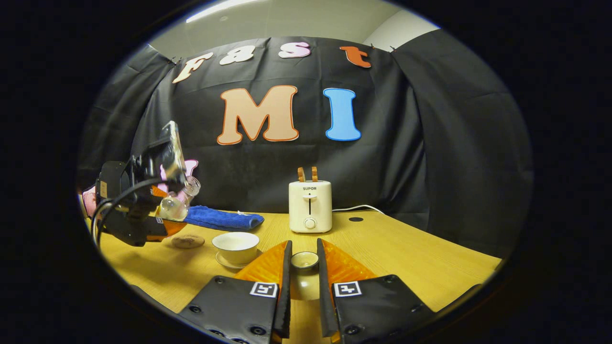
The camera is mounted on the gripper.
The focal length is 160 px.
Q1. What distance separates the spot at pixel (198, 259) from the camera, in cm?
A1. 22.4

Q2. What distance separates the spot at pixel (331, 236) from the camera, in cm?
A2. 42.9

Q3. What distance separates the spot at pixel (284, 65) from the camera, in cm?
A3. 65.8

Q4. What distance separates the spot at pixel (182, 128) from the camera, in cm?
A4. 65.7

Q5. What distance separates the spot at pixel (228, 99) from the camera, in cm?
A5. 62.0

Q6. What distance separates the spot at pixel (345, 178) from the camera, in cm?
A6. 73.7

